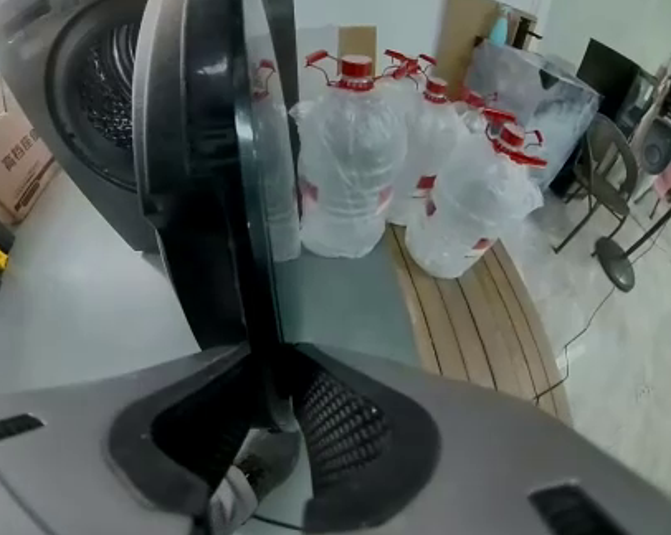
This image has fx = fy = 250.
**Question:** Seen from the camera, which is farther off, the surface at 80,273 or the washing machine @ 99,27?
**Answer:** the surface at 80,273

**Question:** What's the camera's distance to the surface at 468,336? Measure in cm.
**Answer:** 85.3 cm

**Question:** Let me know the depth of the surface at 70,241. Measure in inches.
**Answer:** 27.1 in

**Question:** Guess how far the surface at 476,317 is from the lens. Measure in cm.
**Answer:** 89.1 cm

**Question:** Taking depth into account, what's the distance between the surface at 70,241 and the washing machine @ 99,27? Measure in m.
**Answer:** 0.954 m

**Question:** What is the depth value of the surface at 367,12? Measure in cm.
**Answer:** 80.5 cm

